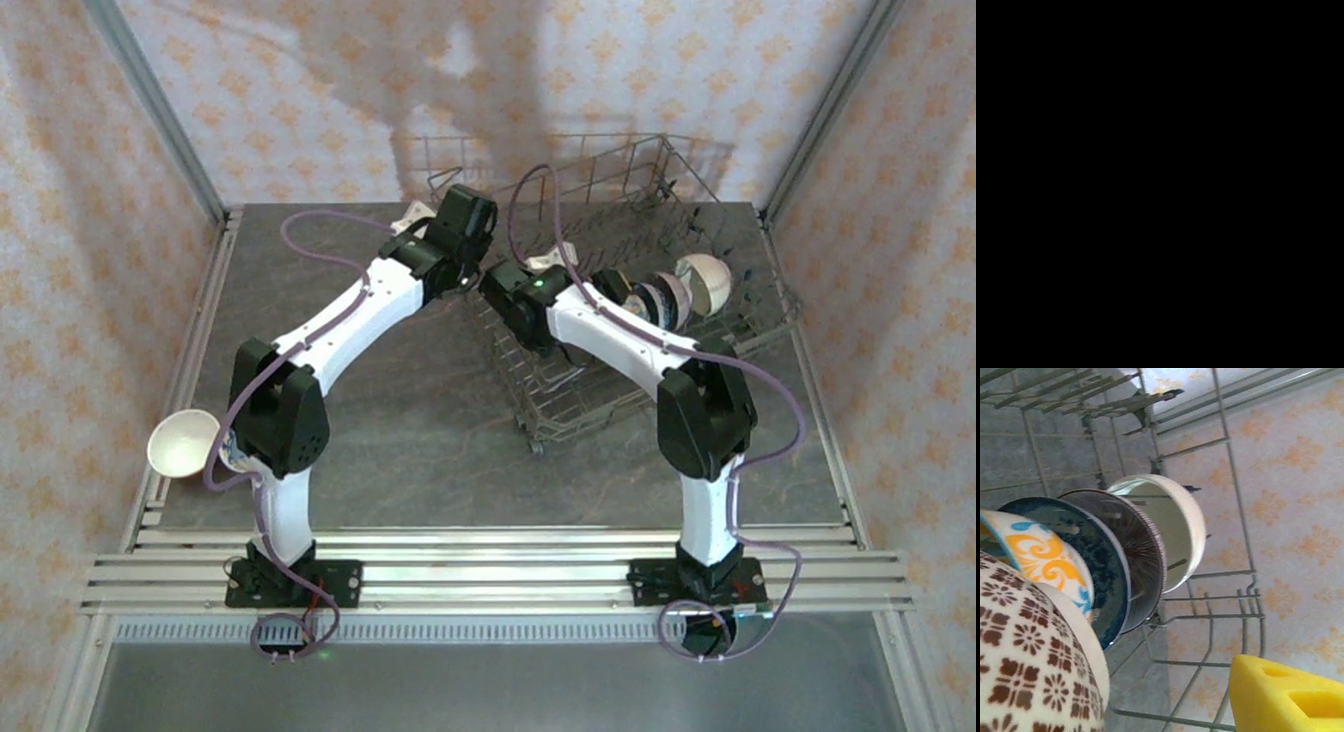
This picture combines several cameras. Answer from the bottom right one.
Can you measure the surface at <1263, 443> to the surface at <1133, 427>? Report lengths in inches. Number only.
8.4
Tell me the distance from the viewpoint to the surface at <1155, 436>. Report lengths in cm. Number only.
62.4
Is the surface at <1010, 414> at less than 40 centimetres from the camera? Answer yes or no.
yes
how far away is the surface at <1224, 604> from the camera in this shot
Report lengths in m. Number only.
0.538
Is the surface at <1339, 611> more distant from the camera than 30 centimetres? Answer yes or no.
yes
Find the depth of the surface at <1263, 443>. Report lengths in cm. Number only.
54.6
